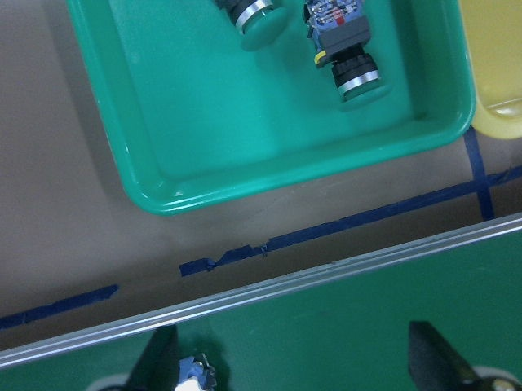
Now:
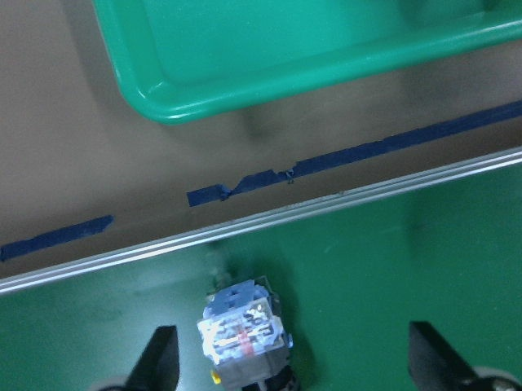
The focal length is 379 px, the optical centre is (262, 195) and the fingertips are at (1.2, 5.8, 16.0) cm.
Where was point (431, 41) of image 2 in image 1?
[374, 148]
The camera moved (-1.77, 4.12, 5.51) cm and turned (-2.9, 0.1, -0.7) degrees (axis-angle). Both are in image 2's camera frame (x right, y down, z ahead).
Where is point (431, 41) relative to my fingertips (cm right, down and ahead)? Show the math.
Same point in image 1: (374, 148)
Lens distortion: small
Corrected for the turn = (374, 148) rotated by (2.9, -0.1, 0.7) degrees = (375, 130)
Parallax in y = 130 - 41 = 89 px
Pixels from centre = 130 - 195 = -65 px
Depth = (focal length × move down - pixels from centre × move ahead) / parallax = (379 × 4.12 - (-65) × 5.51) / 89 = (1561.48 - (-358.15)) / 89 = 1919.63 / 89 = 21.6 cm
Right of the camera = (x - centre x) × depth / focal length = (431 - 262) × 21.6 / 379 = 9.6 cm
Down from the camera = (y - centre y) × depth / focal length = (41 - 195) × 21.6 / 379 = -8.8 cm
From the fingertips = (right, down, depth) - fingertips = (9.6, -8.8, 21.6) - (1.2, 5.8, 16.0) = (8.4, -14.6, 5.6) cm
Would the fingertips close on that exact spot? no
